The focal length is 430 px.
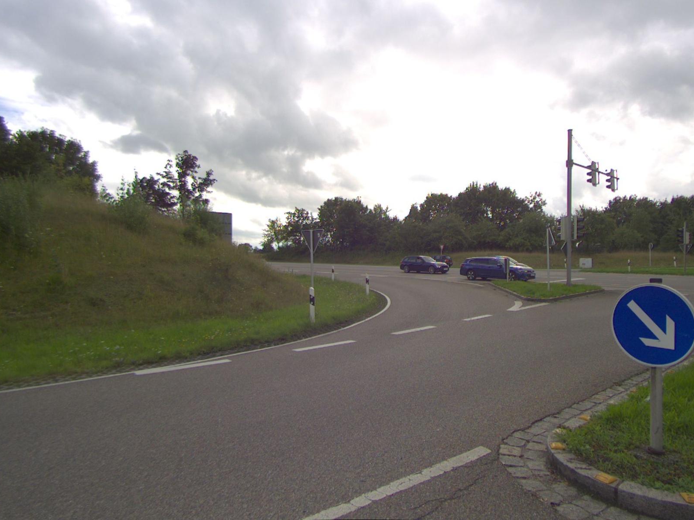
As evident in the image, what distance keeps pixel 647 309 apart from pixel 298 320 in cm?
916

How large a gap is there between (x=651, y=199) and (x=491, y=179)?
89.6ft

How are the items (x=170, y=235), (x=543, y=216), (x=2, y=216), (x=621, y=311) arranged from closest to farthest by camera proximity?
(x=621, y=311)
(x=2, y=216)
(x=170, y=235)
(x=543, y=216)

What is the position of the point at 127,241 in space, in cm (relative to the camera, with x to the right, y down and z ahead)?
(-755, -61, 1511)

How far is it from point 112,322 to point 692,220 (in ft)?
221

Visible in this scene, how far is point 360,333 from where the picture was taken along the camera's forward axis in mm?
10054

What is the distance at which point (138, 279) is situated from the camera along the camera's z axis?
13273 mm

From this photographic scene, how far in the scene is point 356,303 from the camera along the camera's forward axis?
1472cm

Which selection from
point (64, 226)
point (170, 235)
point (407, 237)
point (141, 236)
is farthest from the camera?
point (407, 237)

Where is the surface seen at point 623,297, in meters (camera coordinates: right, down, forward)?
(2.19, 0.29, 3.29)

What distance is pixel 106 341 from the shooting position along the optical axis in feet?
30.5

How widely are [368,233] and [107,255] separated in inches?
2367

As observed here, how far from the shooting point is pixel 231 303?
14501 millimetres

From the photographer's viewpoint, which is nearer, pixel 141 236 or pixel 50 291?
pixel 50 291

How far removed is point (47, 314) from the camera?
33.5ft

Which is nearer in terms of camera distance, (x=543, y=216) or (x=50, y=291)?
(x=50, y=291)

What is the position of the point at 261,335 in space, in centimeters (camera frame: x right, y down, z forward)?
(-192, 164, 979)

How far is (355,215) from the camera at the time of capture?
73.3 meters

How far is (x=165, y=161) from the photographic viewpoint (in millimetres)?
31898

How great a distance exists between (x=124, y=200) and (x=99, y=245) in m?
3.18

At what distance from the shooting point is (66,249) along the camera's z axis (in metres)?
13.1

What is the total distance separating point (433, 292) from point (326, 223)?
196 ft

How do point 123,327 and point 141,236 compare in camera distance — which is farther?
point 141,236
